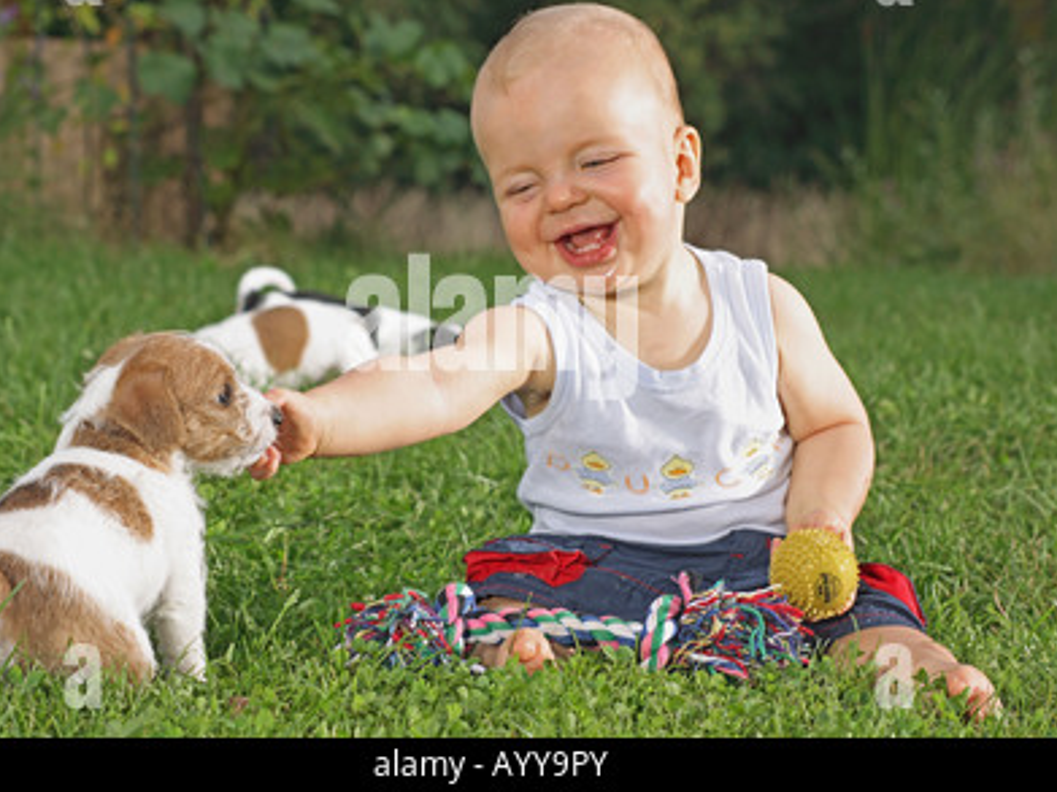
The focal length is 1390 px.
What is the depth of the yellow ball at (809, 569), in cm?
256.3
